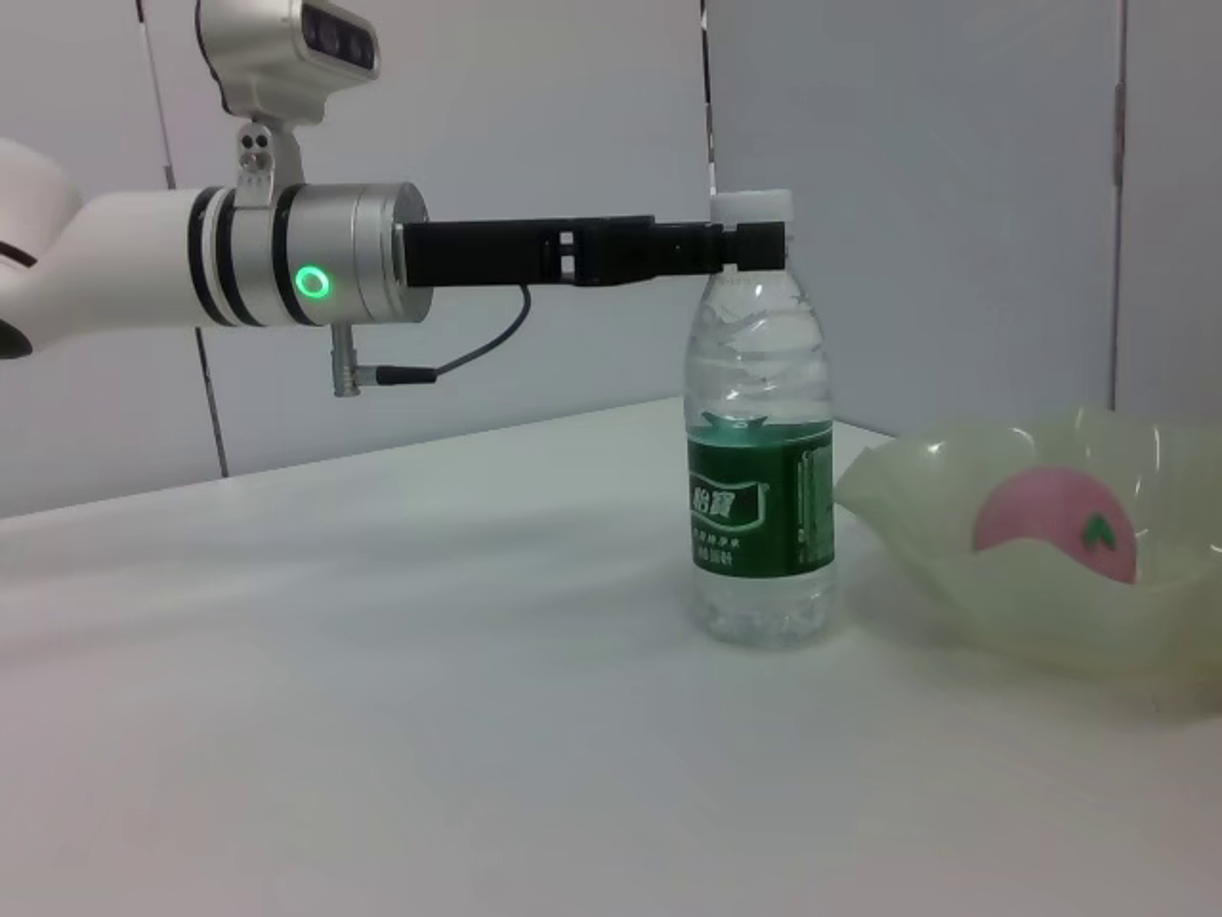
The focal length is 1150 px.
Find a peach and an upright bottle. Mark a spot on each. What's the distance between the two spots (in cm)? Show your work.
Peach: at (1054, 520), depth ≈ 47.1 cm
Upright bottle: at (760, 478), depth ≈ 44.3 cm
Offset in the image plane ≈ 12.3 cm
Depth offset = 47.1 - 44.3 = 2.8 cm
Straight-line distance = sqrt(offset in the image plane^2 + depth offset^2) = sqrt(12.3^2 + 2.8^2) = 12.6 cm
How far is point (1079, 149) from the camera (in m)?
0.600
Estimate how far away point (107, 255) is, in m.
0.471
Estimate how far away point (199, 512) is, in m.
0.727
